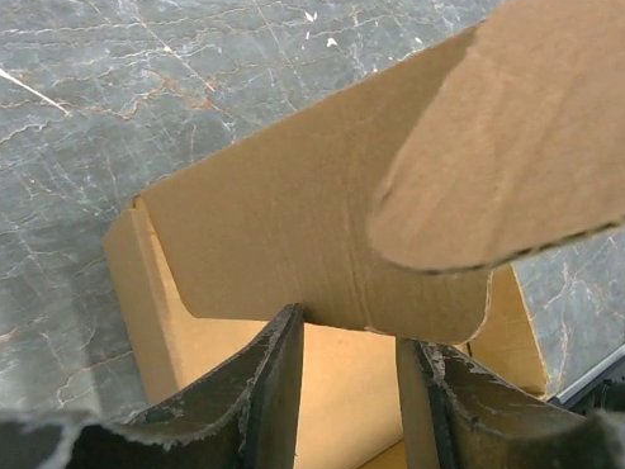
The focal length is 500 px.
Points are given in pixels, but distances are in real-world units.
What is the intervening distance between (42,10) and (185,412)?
0.920 ft

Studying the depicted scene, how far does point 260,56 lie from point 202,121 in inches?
2.88

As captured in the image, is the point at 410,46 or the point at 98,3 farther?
the point at 410,46

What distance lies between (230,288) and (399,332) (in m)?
0.08

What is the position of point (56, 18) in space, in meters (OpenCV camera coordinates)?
(-0.139, -0.117, 0.282)

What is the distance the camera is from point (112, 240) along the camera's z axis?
250 millimetres

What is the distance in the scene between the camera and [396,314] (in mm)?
115

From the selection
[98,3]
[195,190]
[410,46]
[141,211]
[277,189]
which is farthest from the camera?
[410,46]

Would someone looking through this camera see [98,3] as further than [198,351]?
Yes

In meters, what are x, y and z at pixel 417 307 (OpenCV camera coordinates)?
(0.024, 0.016, 0.109)

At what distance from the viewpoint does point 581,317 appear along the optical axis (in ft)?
1.71

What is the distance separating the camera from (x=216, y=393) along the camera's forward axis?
85 millimetres

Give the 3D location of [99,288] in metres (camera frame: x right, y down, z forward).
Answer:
(-0.109, 0.028, 0.262)

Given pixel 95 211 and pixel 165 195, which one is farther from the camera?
pixel 95 211

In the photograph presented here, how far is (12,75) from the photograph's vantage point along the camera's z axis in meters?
0.26

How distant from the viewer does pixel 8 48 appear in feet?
0.87

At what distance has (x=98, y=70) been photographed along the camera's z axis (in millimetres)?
288

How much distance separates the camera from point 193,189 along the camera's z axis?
0.588ft

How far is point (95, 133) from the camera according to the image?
0.28 metres

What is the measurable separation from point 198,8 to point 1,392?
0.25 meters

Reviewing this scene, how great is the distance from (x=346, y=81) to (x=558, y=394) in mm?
361

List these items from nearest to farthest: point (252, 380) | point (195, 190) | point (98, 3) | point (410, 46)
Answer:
1. point (252, 380)
2. point (195, 190)
3. point (98, 3)
4. point (410, 46)

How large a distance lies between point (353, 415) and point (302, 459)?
46mm
